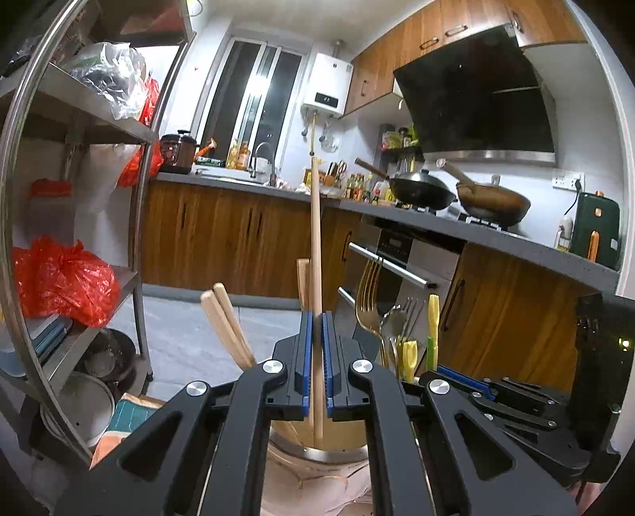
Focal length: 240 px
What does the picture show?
A gripper's view of a container of utensils in a home kitchen.
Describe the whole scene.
A kitchen with wooden cabinets, a grey countertop and a black range hood is seen past dark gripper jaws. Pans sit on the stove, and a metal rack on the left holds bags and cookware. In front, a container holds chopsticks and other utensils.
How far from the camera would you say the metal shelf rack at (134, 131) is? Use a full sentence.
Looking through the camera, the metal shelf rack at (134, 131) is about 40.4 cm away.
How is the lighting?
Bright and fairly even.
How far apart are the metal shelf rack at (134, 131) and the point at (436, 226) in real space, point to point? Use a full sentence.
The distance from the metal shelf rack at (134, 131) to the point at (436, 226) is 82.7 cm.
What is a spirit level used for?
It checks whether a surface is perfectly horizontal or vertical.
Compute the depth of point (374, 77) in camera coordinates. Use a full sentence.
Point (374, 77) appears at a camera distance of 135.4 cm.
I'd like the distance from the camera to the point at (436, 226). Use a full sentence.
The z-distance from the camera to the point at (436, 226) is 61.9 cm.
